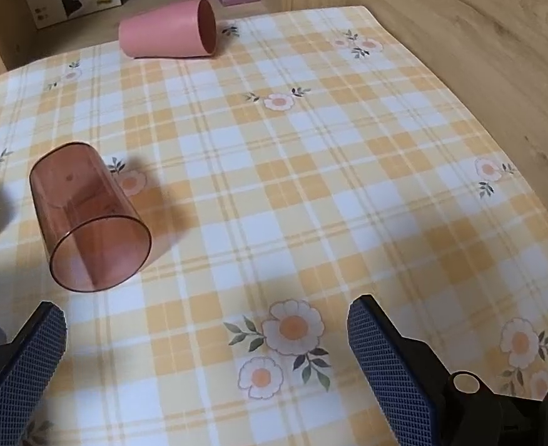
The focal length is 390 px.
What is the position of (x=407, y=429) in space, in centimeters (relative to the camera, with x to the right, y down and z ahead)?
(3.4, 4.8, 7.9)

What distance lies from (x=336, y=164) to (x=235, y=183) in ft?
0.285

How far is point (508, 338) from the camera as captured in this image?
23.5cm

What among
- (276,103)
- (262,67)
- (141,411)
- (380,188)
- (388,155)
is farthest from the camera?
(262,67)

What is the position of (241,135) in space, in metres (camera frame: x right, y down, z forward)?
(-0.028, -0.078, 0.342)

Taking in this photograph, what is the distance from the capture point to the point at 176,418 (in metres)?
0.203

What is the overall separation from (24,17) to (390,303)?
68.3 centimetres

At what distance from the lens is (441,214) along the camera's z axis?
0.296m

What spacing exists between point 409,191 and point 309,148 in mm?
94

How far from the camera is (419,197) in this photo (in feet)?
1.002

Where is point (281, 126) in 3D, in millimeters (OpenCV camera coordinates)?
(9, -89, 351)

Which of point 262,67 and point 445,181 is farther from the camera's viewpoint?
point 262,67

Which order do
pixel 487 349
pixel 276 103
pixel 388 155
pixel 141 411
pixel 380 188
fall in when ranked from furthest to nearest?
pixel 276 103, pixel 388 155, pixel 380 188, pixel 487 349, pixel 141 411

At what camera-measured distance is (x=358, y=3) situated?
0.520 metres

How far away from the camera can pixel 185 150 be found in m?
0.330

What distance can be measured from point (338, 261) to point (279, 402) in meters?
0.104

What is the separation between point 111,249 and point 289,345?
0.127m

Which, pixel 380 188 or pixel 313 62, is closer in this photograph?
pixel 380 188

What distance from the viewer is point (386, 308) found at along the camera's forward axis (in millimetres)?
249

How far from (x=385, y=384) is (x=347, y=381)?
0.460 ft

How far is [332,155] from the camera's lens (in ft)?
1.081

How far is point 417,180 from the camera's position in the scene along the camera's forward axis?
0.315 metres

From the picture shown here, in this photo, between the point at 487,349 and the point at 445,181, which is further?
the point at 445,181
